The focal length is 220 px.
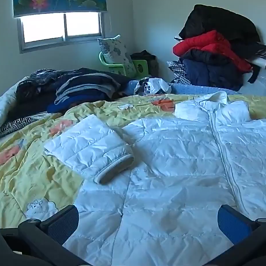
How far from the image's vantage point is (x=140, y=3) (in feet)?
8.821

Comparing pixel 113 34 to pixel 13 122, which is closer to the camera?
pixel 13 122

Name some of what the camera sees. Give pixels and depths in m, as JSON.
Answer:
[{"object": "white quilted puffer jacket", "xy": [180, 159], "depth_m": 0.428}]

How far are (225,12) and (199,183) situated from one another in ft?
6.407

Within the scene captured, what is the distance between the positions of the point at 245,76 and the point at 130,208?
5.958ft

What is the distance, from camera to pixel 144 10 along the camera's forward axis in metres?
2.689

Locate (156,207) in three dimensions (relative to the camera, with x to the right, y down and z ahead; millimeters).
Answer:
(34, 108, 299)

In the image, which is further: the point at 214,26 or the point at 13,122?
the point at 214,26

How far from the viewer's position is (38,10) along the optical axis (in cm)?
183.7

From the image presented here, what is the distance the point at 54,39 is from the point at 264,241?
251.3 cm

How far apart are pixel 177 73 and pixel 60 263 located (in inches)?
77.75

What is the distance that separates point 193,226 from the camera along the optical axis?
253 mm

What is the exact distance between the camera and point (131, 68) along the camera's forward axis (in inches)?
95.79

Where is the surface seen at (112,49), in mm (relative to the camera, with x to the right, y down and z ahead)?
(-239, -940, 2286)

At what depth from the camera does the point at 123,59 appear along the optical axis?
7.771ft

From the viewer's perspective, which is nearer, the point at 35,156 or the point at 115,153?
the point at 115,153

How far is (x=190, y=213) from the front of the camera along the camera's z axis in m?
0.278

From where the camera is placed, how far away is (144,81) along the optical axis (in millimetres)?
1085
